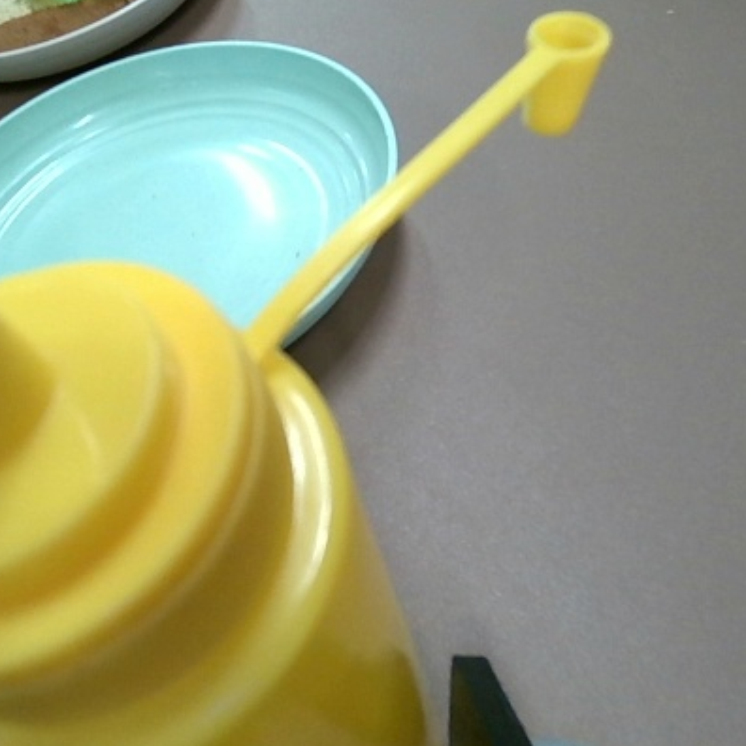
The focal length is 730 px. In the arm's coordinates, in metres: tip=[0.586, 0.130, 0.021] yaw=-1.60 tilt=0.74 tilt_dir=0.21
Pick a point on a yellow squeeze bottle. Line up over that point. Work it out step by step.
Yellow squeeze bottle: at (85, 541)
Where the gripper would land: (289, 703)
Gap right in the picture ≈ 0.023 m, ignoring height (the point only appears left of the landing spot because of the viewpoint)
Gap up in the picture ≈ -0.023 m, ignoring height (the point only appears above the landing spot because of the viewpoint)
Picture right, in the arm's axes = (cos(yaw), sin(yaw)) = (cos(-1.60), sin(-1.60)) = (-0.029, -1.000)
Picture up, in the arm's axes = (-sin(yaw), cos(yaw)) = (1.000, -0.029)
Move = gap right × picture right + gap up × picture up = 0.023 × (-0.029, -1.000) + (-0.023) × (1.000, -0.029) = (-0.024, -0.022) m
Goal = tip + move = (0.586, 0.130) + (-0.024, -0.022) = (0.562, 0.108) m
Length of the move = √((-0.024)² + (-0.022)²) = 0.033 m
Lined up to begin with (within 0.02 m)? 0.033 ≥ 0.02, so no
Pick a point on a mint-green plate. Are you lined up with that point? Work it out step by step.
Mint-green plate: at (211, 162)
Where the gripper would land: (289, 703)
Gap right in the picture ≈ -0.033 m
Gap up in the picture ≈ 0.219 m
Picture right, in the arm's axes = (cos(yaw), sin(yaw)) = (cos(-1.60), sin(-1.60)) = (-0.029, -1.000)
Picture up, in the arm's axes = (-sin(yaw), cos(yaw)) = (1.000, -0.029)
Move = gap right × picture right + gap up × picture up = -0.033 × (-0.029, -1.000) + 0.219 × (1.000, -0.029) = (0.220, 0.027) m
Goal = tip + move = (0.586, 0.130) + (0.220, 0.027) = (0.806, 0.157) m
Length of the move = √(0.220² + 0.027²) = 0.222 m
Lined up (within 0.02 m)? 0.222 ≥ 0.02, so no
